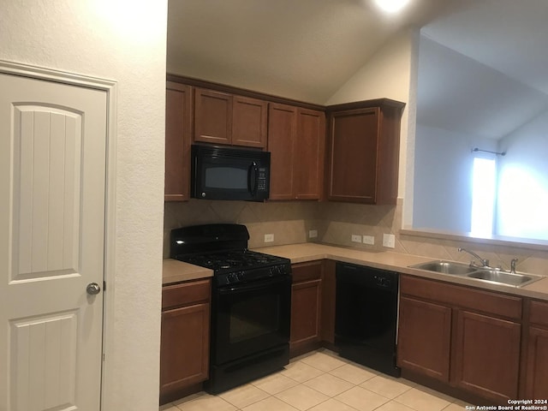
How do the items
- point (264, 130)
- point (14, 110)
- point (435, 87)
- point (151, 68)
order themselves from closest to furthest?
point (14, 110), point (151, 68), point (264, 130), point (435, 87)

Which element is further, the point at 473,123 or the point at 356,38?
the point at 473,123

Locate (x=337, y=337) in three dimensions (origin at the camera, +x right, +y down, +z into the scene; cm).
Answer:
(56, 117, 392)

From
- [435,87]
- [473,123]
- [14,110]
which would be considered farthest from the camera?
[473,123]

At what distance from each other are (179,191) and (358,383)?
6.63 feet

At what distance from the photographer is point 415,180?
235 inches

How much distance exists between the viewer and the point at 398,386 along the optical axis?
3395 mm

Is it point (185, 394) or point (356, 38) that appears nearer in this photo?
point (185, 394)

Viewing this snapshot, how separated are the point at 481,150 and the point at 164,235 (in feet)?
18.5

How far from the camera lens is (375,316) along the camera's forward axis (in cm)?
363

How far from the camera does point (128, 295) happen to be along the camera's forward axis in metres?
2.48

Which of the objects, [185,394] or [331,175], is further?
[331,175]

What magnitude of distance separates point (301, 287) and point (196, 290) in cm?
110

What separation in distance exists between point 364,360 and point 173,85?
8.82ft

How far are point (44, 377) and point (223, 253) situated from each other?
69.6 inches

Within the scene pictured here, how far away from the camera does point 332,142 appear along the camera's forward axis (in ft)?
14.3

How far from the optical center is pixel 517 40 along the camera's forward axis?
4.30m

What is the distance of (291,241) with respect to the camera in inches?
181

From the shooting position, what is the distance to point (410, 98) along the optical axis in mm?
4098

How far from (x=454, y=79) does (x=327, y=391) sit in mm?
3796

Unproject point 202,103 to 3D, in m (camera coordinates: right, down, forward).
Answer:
(-0.55, -0.79, 3.41)

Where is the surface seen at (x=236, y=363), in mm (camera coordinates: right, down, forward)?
(-275, 1166, 3273)

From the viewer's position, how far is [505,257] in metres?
3.38
